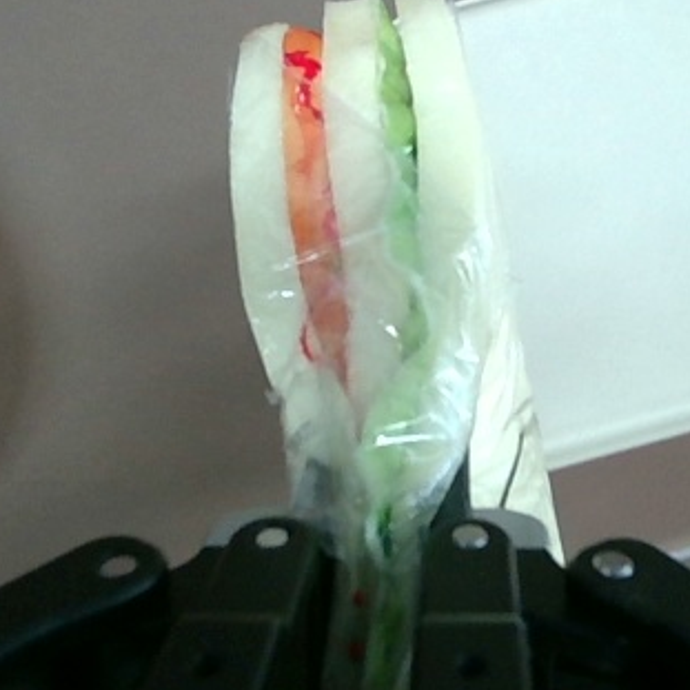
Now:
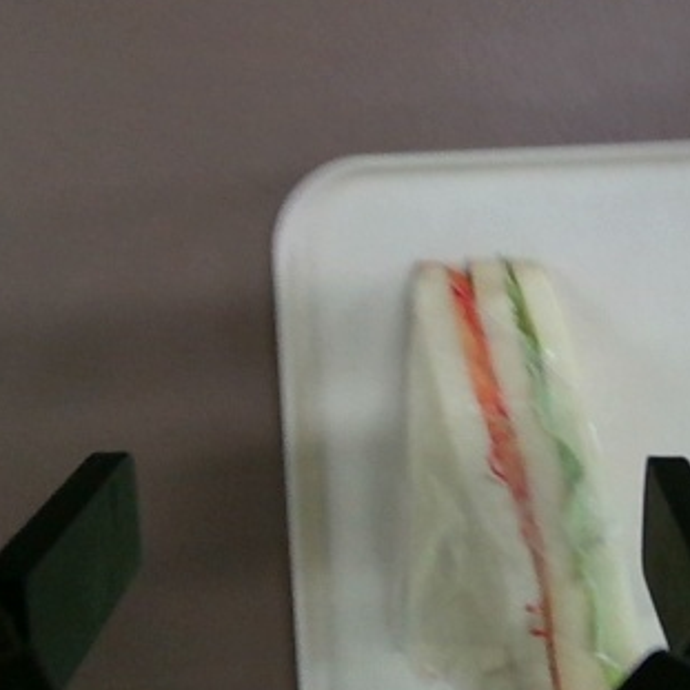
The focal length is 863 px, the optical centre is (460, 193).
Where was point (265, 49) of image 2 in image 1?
out of view
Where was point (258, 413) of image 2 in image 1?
hidden
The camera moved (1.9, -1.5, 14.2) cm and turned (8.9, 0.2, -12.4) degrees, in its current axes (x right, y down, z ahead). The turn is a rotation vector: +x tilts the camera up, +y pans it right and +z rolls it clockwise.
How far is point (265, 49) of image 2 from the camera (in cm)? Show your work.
Same point in image 1: out of view, so can't triangulate
Depth ≈ 31.7 cm
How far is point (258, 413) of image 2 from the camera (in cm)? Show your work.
Same point in image 1: hidden, so can't triangulate
Depth ≈ 32.1 cm
